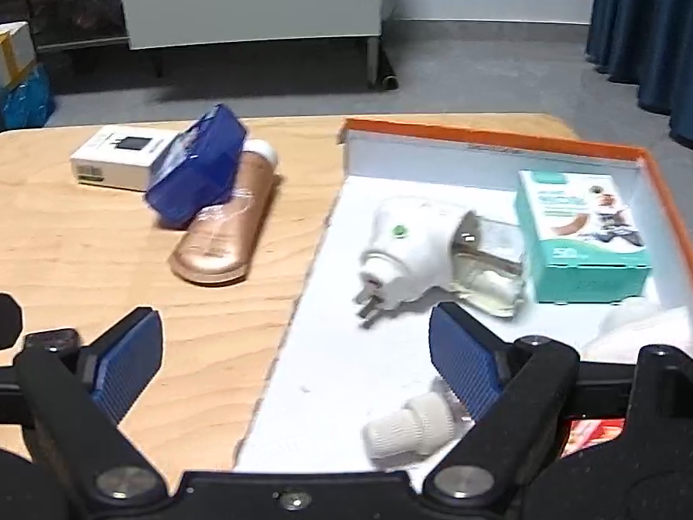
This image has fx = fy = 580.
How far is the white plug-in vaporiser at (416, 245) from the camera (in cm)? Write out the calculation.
Real span ~ 6.3 cm
Edge pixels: (396, 310), (432, 200)
Span in pixels = sqrt((432 - 396)**2 + (310 - 200)**2) = 116 px
Distance = focal length * real span / span in pixels = 580 * 6.3 / 116 = 31.5 cm
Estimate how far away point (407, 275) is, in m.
0.298
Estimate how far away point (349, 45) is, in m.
1.734
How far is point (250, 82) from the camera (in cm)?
156.2
